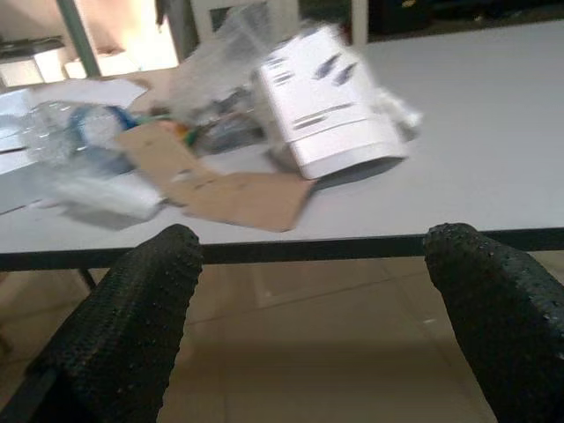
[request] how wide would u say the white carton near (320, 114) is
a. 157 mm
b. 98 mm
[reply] b.
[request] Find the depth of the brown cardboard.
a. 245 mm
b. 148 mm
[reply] a.
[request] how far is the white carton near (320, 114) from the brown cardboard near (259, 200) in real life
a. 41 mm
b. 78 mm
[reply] b.
